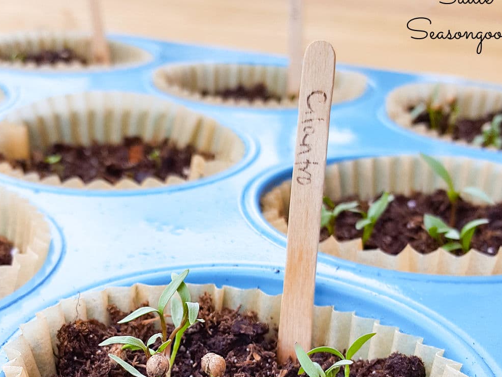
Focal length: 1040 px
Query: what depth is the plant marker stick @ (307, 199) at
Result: About 186 mm from the camera.
